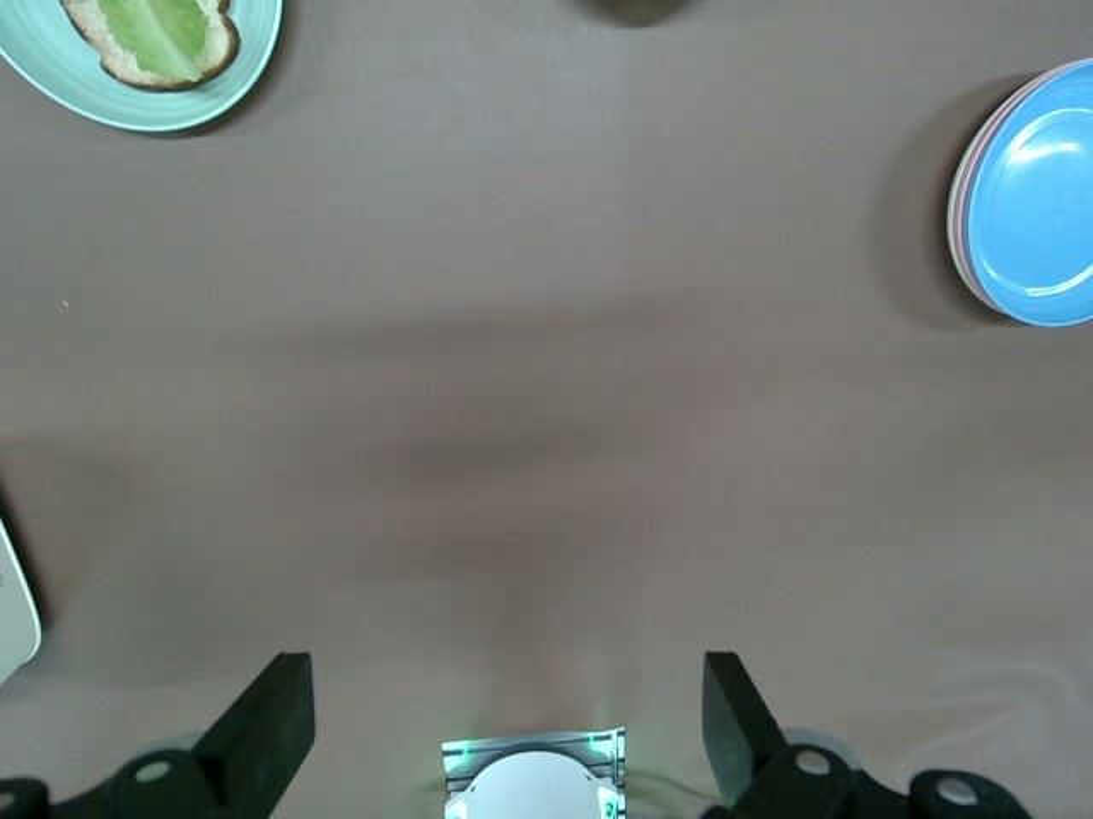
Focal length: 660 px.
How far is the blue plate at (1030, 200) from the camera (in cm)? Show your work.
Physical span ≈ 18.1 cm
Edges: (1029, 96), (1029, 323)
Span in pixels = 323 - 96 = 227 px
Depth = focal length · physical span / span in pixels = 660 · 18.1 / 227 = 52.6 cm
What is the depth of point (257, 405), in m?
0.55
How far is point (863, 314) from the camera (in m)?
0.57
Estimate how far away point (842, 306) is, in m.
0.56
